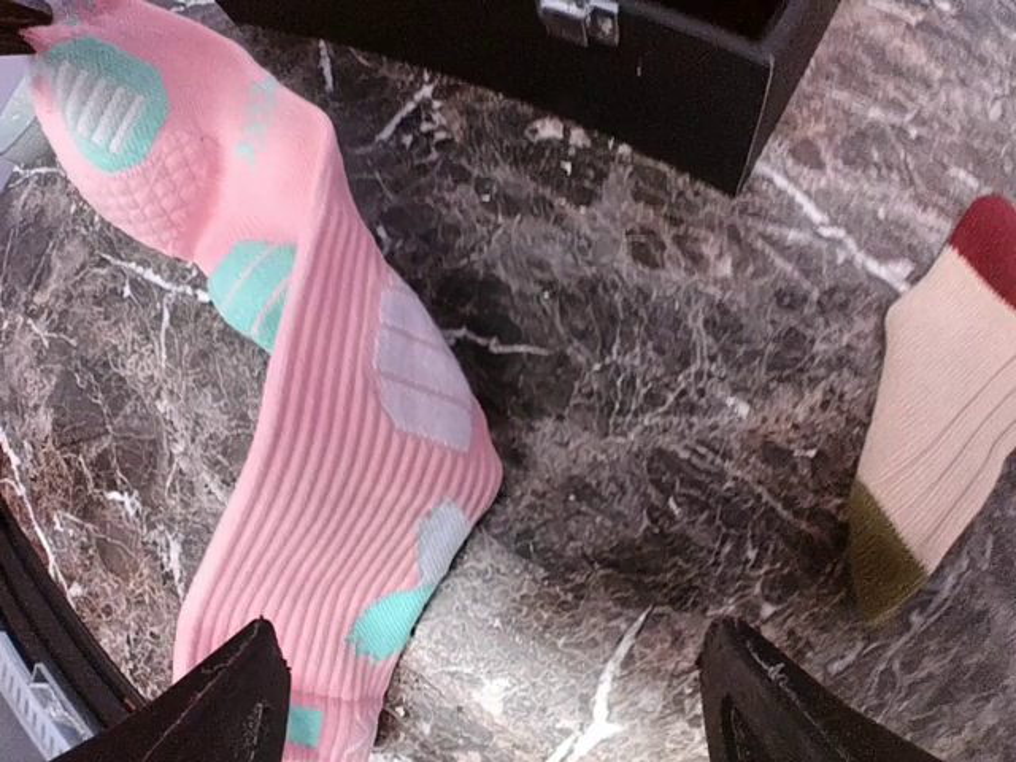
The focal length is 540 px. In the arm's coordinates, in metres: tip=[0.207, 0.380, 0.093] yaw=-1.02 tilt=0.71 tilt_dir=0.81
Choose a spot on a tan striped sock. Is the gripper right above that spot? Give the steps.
Tan striped sock: pixel (940, 440)
Where the gripper would land: (551, 593)
Gap right in the image ~ 0.134 m
Gap up in the image ~ 0.041 m
Image right, in the arm's axes = (cos(yaw), sin(yaw)) = (cos(-1.02), sin(-1.02)) = (0.523, -0.852)
Image up, in the arm's axes = (-sin(yaw), cos(yaw)) = (0.852, 0.523)
Move = gap right * image right + gap up * image up = 0.134 * (0.523, -0.852) + 0.041 * (0.852, 0.523) = (0.105, -0.093) m
Target = tip + move = (0.207, 0.380) + (0.105, -0.093) = (0.312, 0.287) m
Distance to move = sqrt(0.105**2 + (-0.093)**2) = 0.140 m
Lined up (within 0.02 m)? 0.140 >= 0.02, so no
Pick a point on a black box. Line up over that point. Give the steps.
Black box: pixel (689, 80)
Where the gripper would land: (551, 593)
Gap right in the image ~ 0.056 m
Gap up in the image ~ 0.153 m
Image right, in the arm's axes = (cos(yaw), sin(yaw)) = (cos(-1.02), sin(-1.02)) = (0.523, -0.852)
Image up, in the arm's axes = (-sin(yaw), cos(yaw)) = (0.852, 0.523)
Move = gap right * image right + gap up * image up = 0.056 * (0.523, -0.852) + 0.153 * (0.852, 0.523) = (0.160, 0.032) m
Target = tip + move = (0.207, 0.380) + (0.160, 0.032) = (0.367, 0.412) m
Distance to move = sqrt(0.160**2 + 0.032**2) = 0.163 m
Lined up to begin with (within 0.02 m)? 0.163 >= 0.02, so no
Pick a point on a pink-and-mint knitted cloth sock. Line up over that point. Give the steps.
Pink-and-mint knitted cloth sock: pixel (372, 469)
Where the gripper would land: (551, 593)
Gap right in the image ~ -0.045 m
Gap up in the image ~ 0.040 m
Image right, in the arm's axes = (cos(yaw), sin(yaw)) = (cos(-1.02), sin(-1.02)) = (0.523, -0.852)
Image up, in the arm's axes = (-sin(yaw), cos(yaw)) = (0.852, 0.523)
Move = gap right * image right + gap up * image up = -0.045 * (0.523, -0.852) + 0.040 * (0.852, 0.523) = (0.011, 0.059) m
Target = tip + move = (0.207, 0.380) + (0.011, 0.059) = (0.218, 0.439) m
Distance to move = sqrt(0.011**2 + 0.059**2) = 0.060 m
Lined up to begin with (within 0.02 m)? 0.060 >= 0.02, so no
